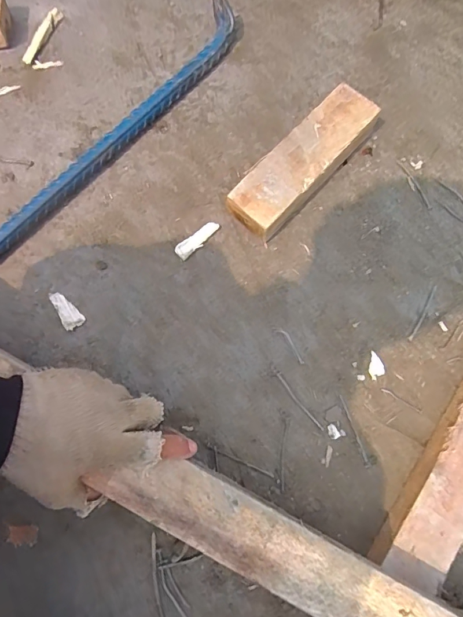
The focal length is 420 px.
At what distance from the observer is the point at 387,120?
1.792 feet

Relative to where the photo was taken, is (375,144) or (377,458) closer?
(377,458)

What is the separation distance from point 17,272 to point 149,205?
0.178m

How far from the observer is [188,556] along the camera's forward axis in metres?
0.433

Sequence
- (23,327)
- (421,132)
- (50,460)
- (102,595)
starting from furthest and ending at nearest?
(421,132)
(23,327)
(102,595)
(50,460)

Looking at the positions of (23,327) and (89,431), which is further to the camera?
(23,327)

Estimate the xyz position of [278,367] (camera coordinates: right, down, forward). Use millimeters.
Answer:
(53, 67, 479)

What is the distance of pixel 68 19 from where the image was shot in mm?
582

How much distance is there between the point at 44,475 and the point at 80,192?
0.339m

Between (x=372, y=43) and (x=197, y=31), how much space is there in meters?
0.240

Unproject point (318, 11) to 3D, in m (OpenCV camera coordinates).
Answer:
(0.121, -0.413, 0.589)

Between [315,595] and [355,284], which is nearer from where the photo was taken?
[315,595]

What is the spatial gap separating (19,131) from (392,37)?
519 millimetres

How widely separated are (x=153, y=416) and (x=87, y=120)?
1.306ft

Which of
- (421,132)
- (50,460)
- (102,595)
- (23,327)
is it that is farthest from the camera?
(421,132)

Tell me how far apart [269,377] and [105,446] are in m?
0.202

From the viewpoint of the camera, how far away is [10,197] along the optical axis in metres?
0.530

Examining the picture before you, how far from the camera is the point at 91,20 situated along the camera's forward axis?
1.918 ft

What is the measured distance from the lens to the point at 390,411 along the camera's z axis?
466mm

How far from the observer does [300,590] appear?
0.355m

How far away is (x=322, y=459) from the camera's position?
1.491ft

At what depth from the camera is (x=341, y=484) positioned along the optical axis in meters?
0.450

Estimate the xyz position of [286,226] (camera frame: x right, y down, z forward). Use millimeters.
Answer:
(68, -100, 517)
